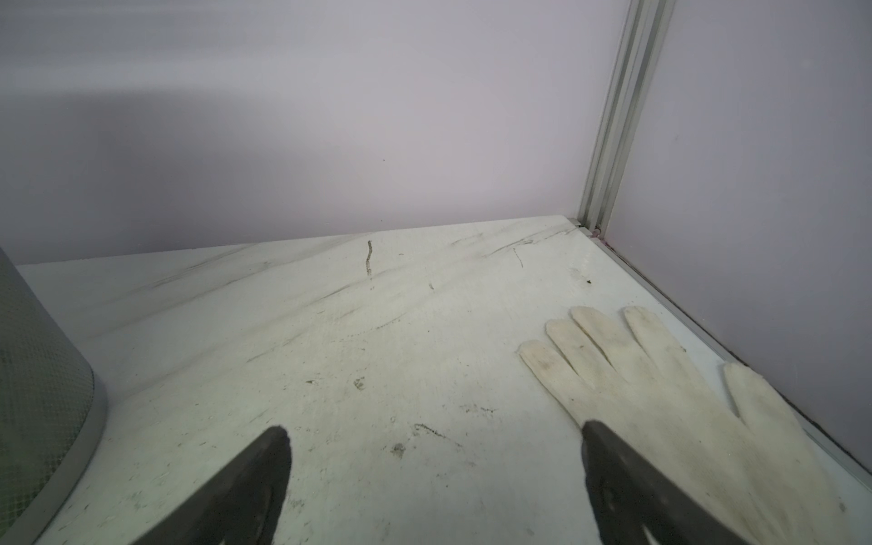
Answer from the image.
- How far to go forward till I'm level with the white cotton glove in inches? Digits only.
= 2
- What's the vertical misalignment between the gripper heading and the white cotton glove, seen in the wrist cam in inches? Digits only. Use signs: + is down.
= 3
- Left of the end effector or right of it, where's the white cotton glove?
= right
